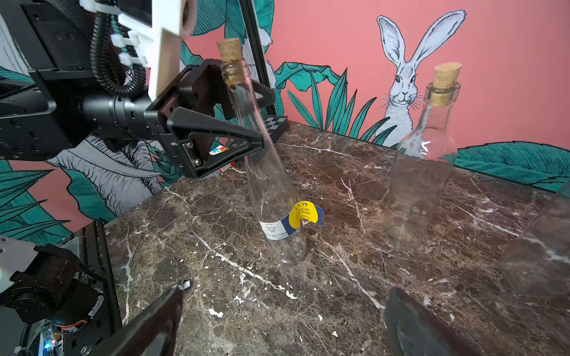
<question>can u tell if the bottle is left or right of gripper</question>
<answer>Left</answer>
<question>Out of the label and the corked spare bottles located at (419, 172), which is closer to the end effector?</question>
<answer>The label</answer>
<question>How far ahead, along the approach direction, is the bottle from the gripper fingers? [cm]</question>
<answer>15.5 cm</answer>
